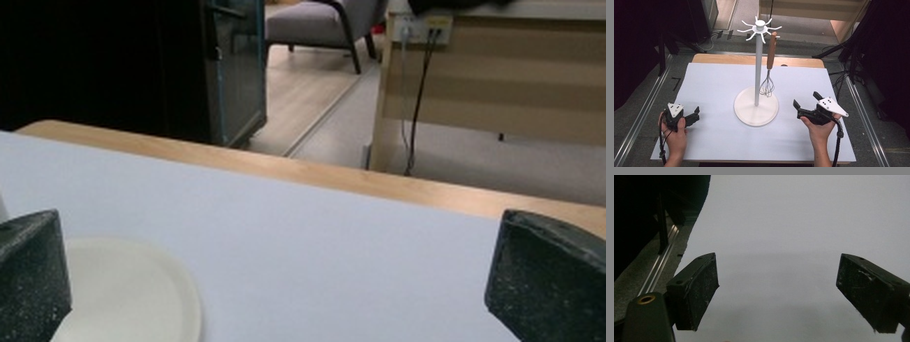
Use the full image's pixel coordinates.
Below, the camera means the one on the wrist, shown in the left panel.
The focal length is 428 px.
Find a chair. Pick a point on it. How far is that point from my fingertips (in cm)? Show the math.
Where the fingertips would meet: at (286, 234), depth ≈ 11.2 cm
Chair: at (328, 24), depth ≈ 314.1 cm
Ahead = object depth - fingertip depth = 314.1 - 11.2 = 302.9 cm
Right of the fingertips ≈ 55.4 cm
Down from the fingertips ≈ -137.3 cm
Straight-line distance = √(ahead² + right² + down²) = √(302.9² + 55.4² + (-137.3)²) = 337.1 cm
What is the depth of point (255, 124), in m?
2.25
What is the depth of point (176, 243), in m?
0.37
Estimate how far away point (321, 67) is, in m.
3.51
